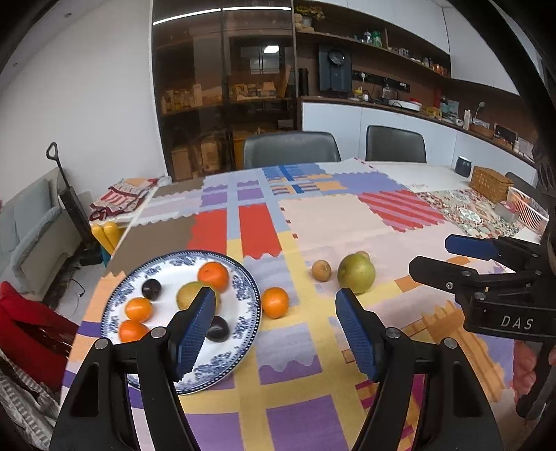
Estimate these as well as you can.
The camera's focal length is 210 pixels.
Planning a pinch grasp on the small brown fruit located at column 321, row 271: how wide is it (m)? About 0.027 meters
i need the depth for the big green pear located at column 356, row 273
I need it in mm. About 231 millimeters
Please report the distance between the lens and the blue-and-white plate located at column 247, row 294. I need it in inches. About 9.7 inches
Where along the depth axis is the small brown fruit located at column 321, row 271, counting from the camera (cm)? About 26.1 centimeters
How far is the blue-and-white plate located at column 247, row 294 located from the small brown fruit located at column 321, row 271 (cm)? About 9.5 centimeters
